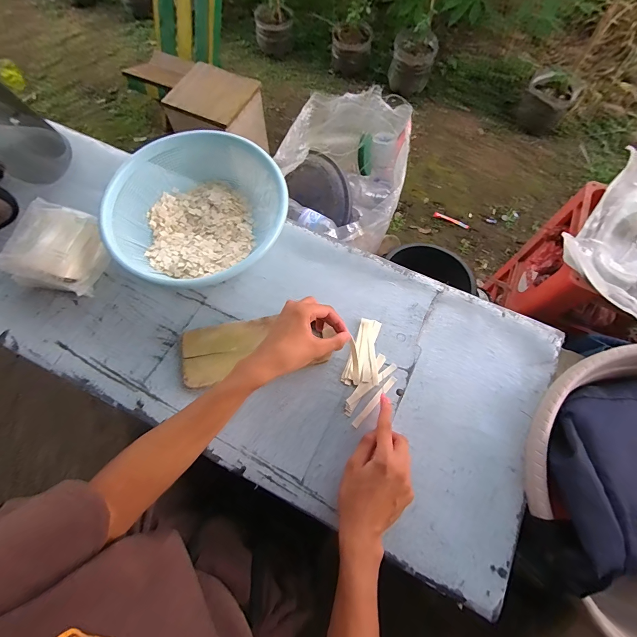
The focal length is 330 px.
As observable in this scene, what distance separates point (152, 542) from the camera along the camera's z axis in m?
0.35

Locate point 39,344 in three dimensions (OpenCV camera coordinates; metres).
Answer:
(-0.444, 0.041, 0.531)

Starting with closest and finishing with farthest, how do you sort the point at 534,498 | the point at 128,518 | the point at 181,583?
the point at 181,583 → the point at 128,518 → the point at 534,498

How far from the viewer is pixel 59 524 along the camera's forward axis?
26.7 cm

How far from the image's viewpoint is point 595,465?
1.380 feet

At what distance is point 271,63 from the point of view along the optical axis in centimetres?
229.4

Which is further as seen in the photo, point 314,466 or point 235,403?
point 314,466

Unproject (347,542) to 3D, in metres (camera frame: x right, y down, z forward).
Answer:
(0.033, 0.256, 0.382)

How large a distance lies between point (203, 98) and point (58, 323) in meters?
1.17

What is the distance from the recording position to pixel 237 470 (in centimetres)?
46.2

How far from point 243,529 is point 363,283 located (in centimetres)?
42.9

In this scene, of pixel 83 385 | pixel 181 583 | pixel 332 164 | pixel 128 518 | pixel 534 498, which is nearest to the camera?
pixel 181 583

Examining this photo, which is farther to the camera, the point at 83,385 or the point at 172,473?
the point at 83,385

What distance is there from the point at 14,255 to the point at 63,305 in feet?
0.32

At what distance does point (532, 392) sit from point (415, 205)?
4.666 ft

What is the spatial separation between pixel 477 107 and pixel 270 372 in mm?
2378

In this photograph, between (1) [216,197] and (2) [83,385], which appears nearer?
(2) [83,385]

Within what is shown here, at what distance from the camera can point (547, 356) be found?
51.4cm

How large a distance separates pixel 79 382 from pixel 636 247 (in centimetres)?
94.7

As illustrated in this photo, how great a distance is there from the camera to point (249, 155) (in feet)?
1.85

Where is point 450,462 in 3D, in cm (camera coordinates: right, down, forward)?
(18.3, 20.0, 46.4)

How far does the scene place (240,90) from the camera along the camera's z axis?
1353 mm

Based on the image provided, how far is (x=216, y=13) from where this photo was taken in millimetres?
1646
